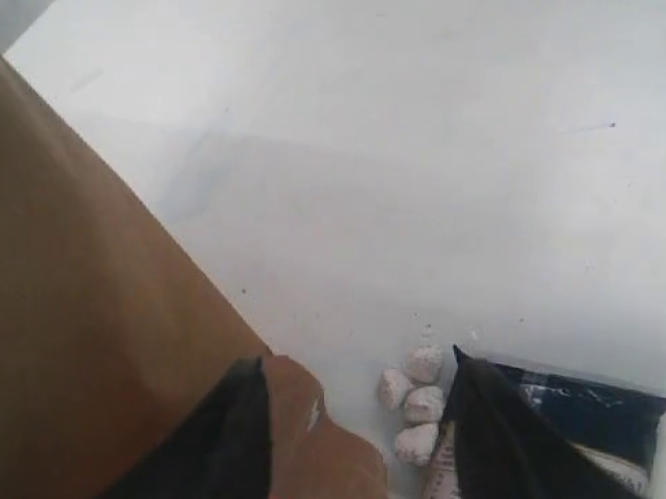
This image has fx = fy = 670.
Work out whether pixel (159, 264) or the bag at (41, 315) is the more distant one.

pixel (159, 264)

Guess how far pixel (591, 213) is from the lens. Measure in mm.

369 mm

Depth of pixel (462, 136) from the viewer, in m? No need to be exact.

0.43 m

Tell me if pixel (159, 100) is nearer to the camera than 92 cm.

yep

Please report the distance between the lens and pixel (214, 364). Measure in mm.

216 mm

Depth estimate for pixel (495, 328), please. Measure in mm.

346 mm

